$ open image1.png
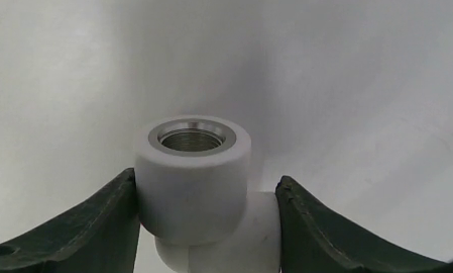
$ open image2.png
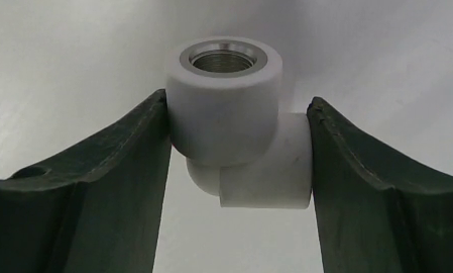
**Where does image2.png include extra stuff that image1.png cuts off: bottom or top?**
Bottom

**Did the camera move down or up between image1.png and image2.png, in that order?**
Down

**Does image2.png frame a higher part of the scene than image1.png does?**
No

